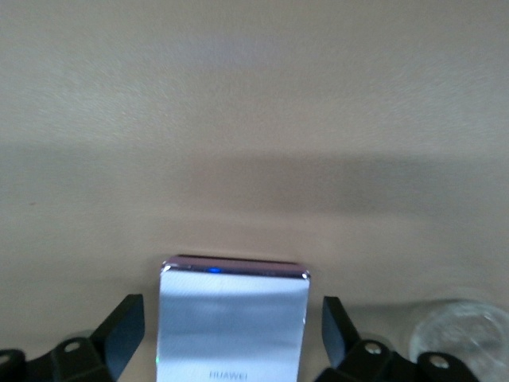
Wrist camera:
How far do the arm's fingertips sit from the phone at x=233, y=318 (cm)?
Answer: approx. 0.9 cm
